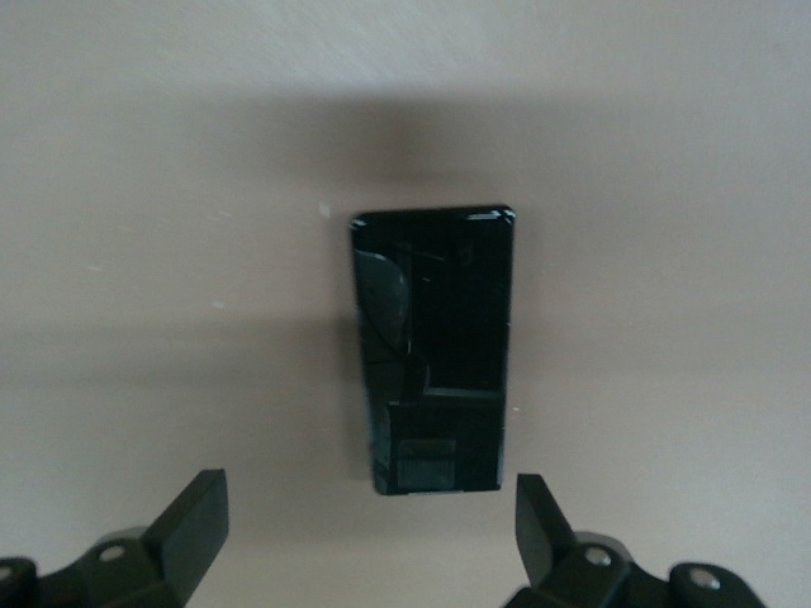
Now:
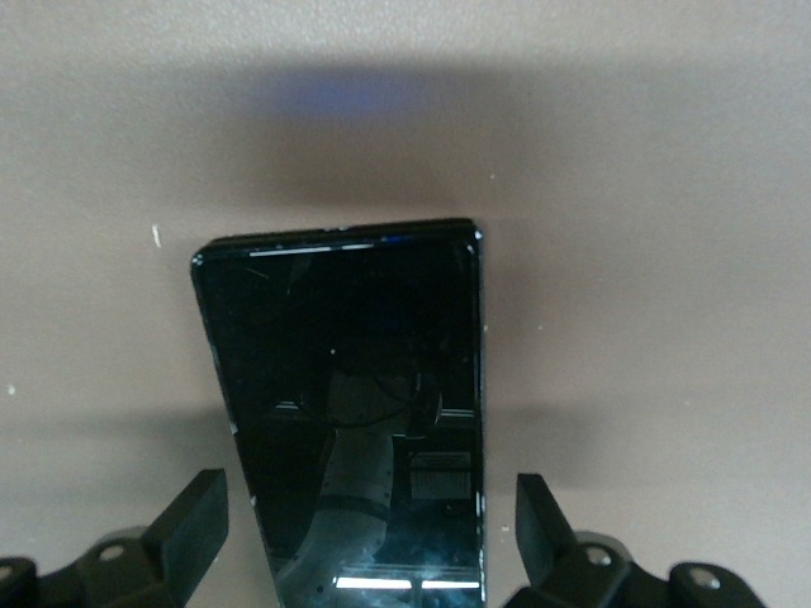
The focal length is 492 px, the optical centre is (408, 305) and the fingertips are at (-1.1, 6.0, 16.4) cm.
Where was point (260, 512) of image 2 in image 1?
[372, 397]
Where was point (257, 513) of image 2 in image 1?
[369, 399]
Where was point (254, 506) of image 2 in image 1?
[367, 394]
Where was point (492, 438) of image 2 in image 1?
[513, 352]
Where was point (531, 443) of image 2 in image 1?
[538, 358]
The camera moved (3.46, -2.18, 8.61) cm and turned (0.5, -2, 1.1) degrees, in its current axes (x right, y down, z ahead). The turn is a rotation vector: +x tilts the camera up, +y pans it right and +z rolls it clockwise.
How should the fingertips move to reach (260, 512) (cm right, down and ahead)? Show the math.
In image 1: (372, 397)
Lens distortion: small
Corrected for the turn = (372, 397) rotated by (-0.5, 2, -1.1) degrees = (391, 402)
Shift in x = 391 - 260 = 131 px
Pixels from centre = 391 - 408 = -17 px
Depth = (focal length * move right - pixels from centre * move ahead) / shift = (492 * 3.46 - (-17) * 8.61) / 131 = (1702.32 - (-146.37)) / 131 = 1848.69 / 131 = 14.1 cm
Right of the camera = (x - centre x) * depth / focal length = (260 - 408) * 14.1 / 492 = -4.2 cm
Down from the camera = (y - centre y) * depth / focal length = (512 - 305) * 14.1 / 492 = 5.9 cm
From the fingertips = (right, down, depth) - fingertips = (-4.2, 5.9, 14.1) - (-1.1, 6.0, 16.4) = (-3.1, -0.1, -2.3) cm
Is that point where the fingertips would close? maybe
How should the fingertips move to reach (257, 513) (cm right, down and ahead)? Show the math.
In image 1: (369, 399)
Lens distortion: small
Corrected for the turn = (369, 399) rotated by (-0.5, 2, -1.1) degrees = (388, 404)
Shift in x = 388 - 257 = 131 px
Pixels from centre = 388 - 408 = -20 px
Depth = (focal length * move right - pixels from centre * move ahead) / shift = (492 * 3.46 - (-20) * 8.61) / 131 = (1702.32 - (-172.2)) / 131 = 1874.52 / 131 = 14.3 cm
Right of the camera = (x - centre x) * depth / focal length = (257 - 408) * 14.3 / 492 = -4.4 cm
Down from the camera = (y - centre y) * depth / focal length = (513 - 305) * 14.3 / 492 = 6.0 cm
From the fingertips = (right, down, depth) - fingertips = (-4.4, 6.0, 14.3) - (-1.1, 6.0, 16.4) = (-3.3, 0.0, -2.1) cm
Is that point where the fingertips would close? maybe
